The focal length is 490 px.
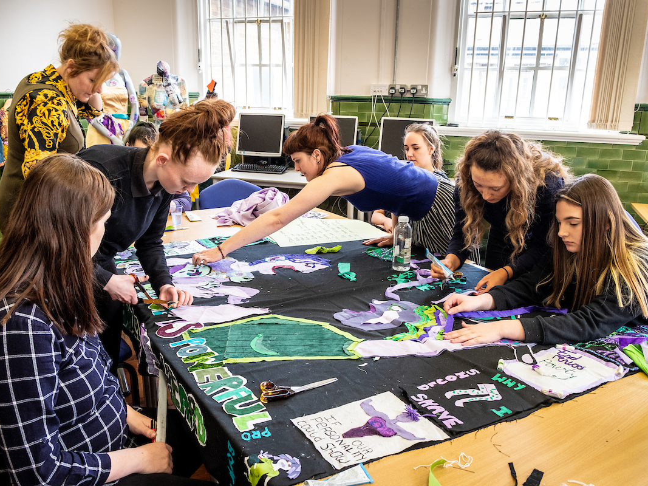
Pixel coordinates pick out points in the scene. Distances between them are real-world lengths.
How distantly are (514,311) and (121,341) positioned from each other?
1544 mm

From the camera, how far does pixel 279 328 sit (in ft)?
4.59

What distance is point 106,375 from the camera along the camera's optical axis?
3.69ft

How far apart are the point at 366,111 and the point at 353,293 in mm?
3275

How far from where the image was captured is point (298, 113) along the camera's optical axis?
4.82m

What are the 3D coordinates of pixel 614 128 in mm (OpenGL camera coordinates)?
(2261, 890, -3807)

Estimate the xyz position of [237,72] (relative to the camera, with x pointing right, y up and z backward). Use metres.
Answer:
(-0.94, 1.84, -5.22)

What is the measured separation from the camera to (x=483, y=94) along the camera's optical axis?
4361 millimetres

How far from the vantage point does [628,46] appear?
366 centimetres

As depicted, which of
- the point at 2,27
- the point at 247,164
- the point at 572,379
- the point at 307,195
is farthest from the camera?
the point at 247,164

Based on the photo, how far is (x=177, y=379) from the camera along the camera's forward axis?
3.90 ft

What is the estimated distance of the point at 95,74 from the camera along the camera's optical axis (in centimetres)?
196

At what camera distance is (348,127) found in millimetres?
4422

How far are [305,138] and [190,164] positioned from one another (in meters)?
0.66

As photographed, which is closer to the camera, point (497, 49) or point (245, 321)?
point (245, 321)

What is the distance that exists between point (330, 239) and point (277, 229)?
48 centimetres

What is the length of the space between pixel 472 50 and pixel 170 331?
3948 mm

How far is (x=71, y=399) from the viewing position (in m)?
0.98

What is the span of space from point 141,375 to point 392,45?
377 cm

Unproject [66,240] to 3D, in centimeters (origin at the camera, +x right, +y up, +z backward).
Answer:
(-51, 1, -95)

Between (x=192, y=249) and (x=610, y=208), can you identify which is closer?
(x=610, y=208)

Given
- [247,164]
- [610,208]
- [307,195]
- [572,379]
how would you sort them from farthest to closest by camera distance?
[247,164]
[307,195]
[610,208]
[572,379]
